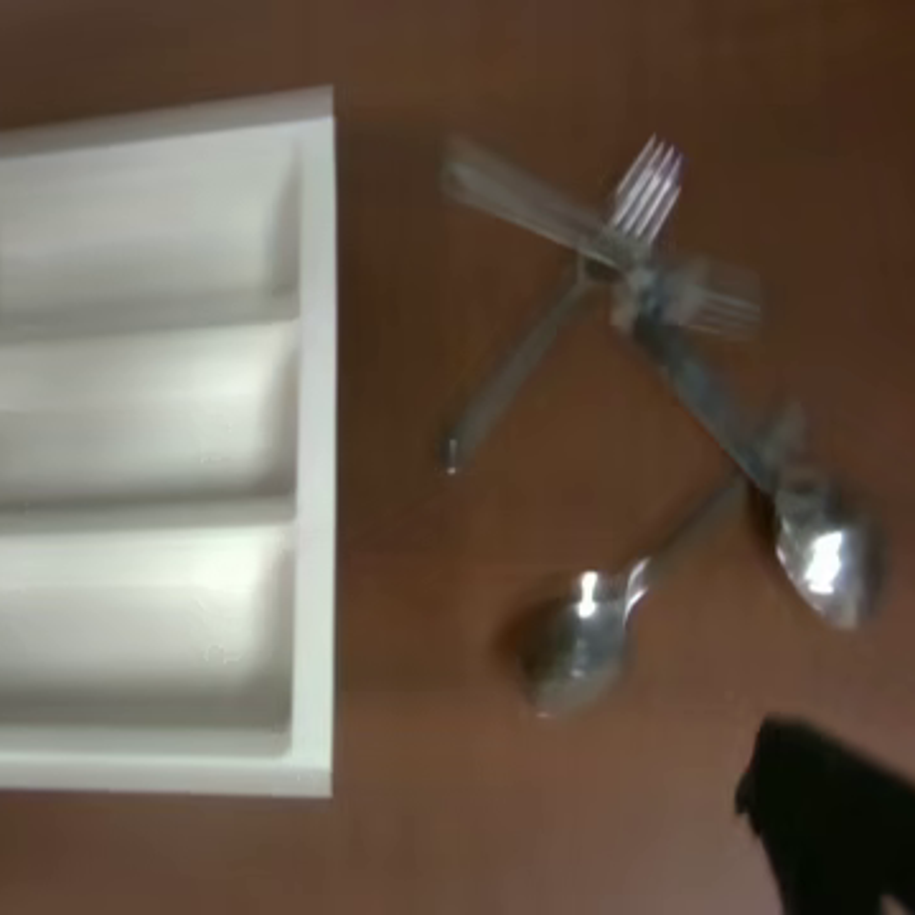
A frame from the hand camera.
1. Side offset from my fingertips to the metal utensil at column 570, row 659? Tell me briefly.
10.3 cm right or so.
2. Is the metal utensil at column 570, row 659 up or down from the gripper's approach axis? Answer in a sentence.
It's down in the gripper's frame.
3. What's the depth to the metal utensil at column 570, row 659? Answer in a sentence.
The metal utensil at column 570, row 659 sits about 38.3 cm away.
